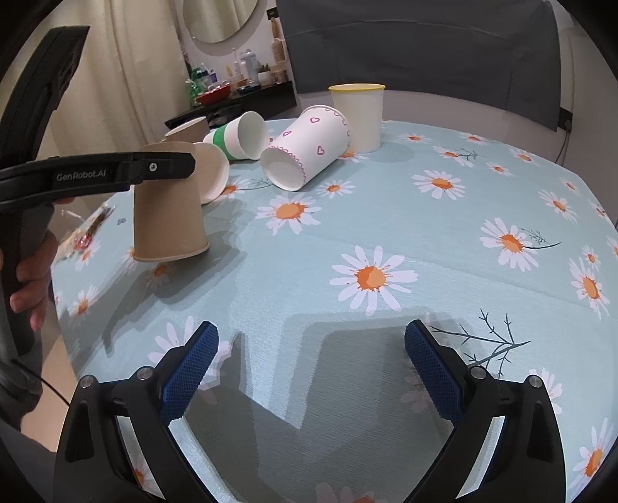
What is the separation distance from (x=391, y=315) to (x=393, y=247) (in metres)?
0.056

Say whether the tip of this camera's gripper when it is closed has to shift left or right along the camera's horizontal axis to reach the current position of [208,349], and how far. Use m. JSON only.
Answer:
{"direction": "left", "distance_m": 0.048}

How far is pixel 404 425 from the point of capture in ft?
0.277

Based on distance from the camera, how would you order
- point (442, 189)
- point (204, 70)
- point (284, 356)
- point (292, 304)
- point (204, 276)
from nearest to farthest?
point (284, 356) → point (292, 304) → point (204, 276) → point (442, 189) → point (204, 70)

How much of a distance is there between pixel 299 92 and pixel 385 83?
1.336 feet

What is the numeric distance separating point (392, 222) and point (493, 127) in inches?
34.98

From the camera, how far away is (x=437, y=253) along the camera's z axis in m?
0.152

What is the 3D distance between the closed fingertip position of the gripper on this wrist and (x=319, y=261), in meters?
0.050

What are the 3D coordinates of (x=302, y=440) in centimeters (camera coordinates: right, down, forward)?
(-0.3, 8.6, 8.8)

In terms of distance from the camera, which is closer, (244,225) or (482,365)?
(482,365)

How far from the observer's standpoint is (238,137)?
0.910ft

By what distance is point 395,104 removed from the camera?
2.470 ft

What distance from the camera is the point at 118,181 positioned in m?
0.080

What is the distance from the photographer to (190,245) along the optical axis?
0.515 ft

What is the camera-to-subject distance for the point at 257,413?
100 millimetres

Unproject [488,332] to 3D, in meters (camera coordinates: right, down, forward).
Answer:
(0.106, 0.044, 0.105)

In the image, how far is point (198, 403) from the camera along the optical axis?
10.5cm

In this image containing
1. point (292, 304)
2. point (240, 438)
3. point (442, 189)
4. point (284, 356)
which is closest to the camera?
point (240, 438)

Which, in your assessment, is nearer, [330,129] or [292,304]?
[292,304]

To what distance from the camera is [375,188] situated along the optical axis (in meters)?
0.221

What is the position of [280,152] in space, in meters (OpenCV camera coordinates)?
(-0.026, -0.098, 0.204)

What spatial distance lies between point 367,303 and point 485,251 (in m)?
0.106

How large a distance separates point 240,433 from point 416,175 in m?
0.273

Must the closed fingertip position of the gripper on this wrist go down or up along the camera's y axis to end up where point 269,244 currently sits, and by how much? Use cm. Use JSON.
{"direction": "up", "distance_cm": 4.7}

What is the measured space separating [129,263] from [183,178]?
0.139 metres

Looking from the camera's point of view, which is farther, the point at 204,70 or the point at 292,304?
the point at 204,70

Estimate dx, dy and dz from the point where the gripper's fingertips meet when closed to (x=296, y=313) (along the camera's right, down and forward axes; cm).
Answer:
(-0.8, -0.3, 1.1)
